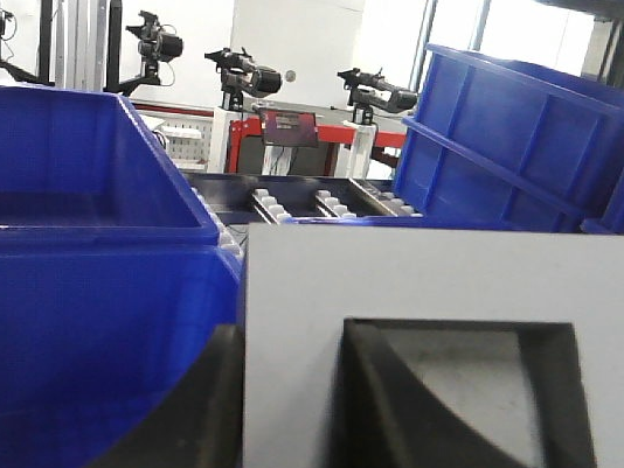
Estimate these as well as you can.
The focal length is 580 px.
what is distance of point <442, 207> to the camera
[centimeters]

100.0

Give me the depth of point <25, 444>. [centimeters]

48.0

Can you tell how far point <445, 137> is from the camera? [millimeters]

977

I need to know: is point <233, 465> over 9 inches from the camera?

no

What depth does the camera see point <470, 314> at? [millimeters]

125

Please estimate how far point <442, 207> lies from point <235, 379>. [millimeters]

932

